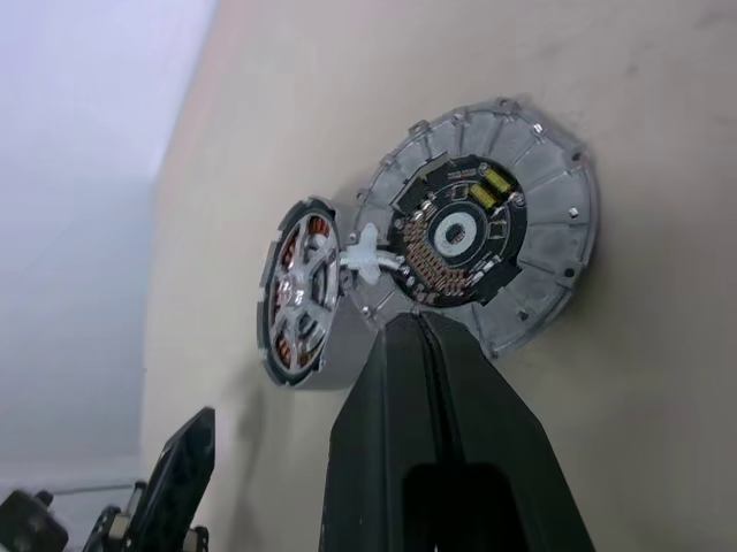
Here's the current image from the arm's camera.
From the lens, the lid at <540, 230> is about 119 mm away.
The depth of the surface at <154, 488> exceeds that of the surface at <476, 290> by 121 mm.
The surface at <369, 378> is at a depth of 74 mm.
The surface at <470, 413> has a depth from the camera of 64 mm.
